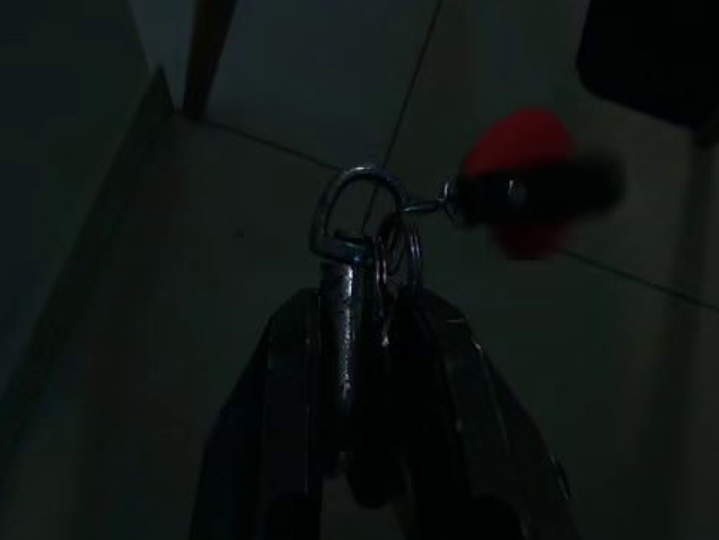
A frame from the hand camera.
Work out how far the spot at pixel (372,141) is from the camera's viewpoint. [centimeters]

74.4

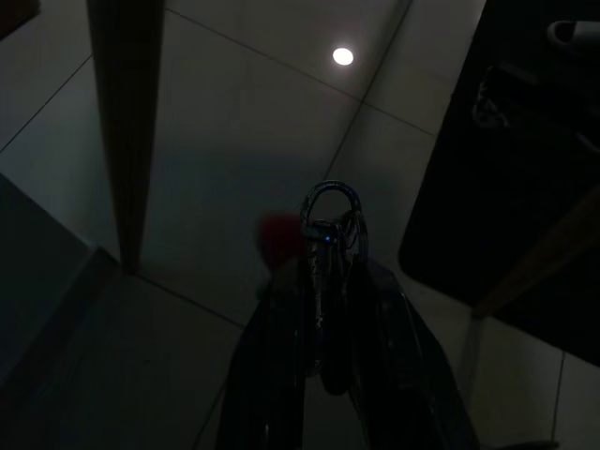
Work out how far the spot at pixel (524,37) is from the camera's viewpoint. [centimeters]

100.1

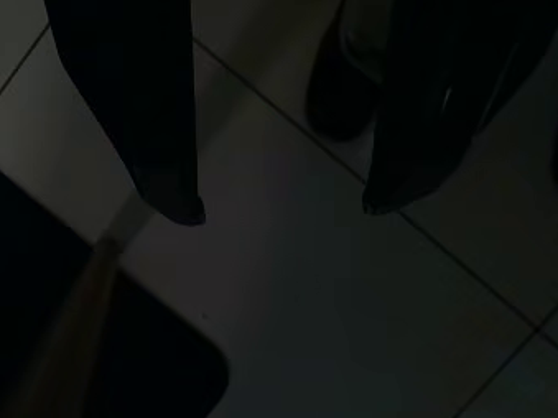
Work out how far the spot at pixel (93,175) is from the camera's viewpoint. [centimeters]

66.4

